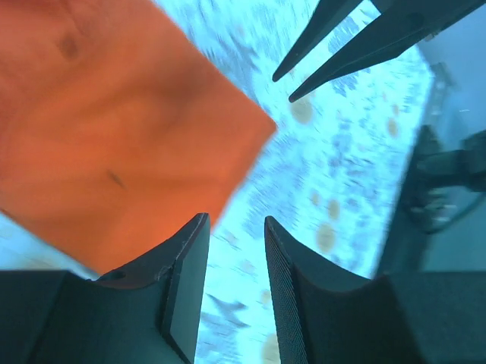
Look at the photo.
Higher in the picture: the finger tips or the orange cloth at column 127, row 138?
In the picture, the orange cloth at column 127, row 138 appears higher than the finger tips.
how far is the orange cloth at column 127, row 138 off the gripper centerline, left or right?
Something like 8.6 centimeters to the left.
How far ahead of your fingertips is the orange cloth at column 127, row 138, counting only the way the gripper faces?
Still 9.7 centimeters.
